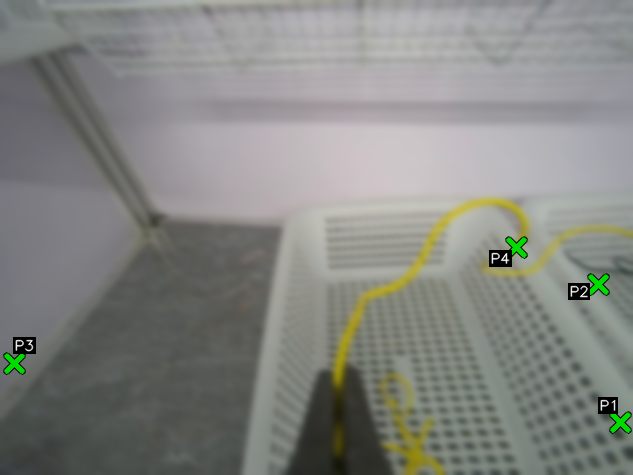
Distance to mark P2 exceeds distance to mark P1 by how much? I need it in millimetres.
167 mm
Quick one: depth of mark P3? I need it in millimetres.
376 mm
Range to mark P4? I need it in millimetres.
271 mm
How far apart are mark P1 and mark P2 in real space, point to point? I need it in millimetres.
247 mm
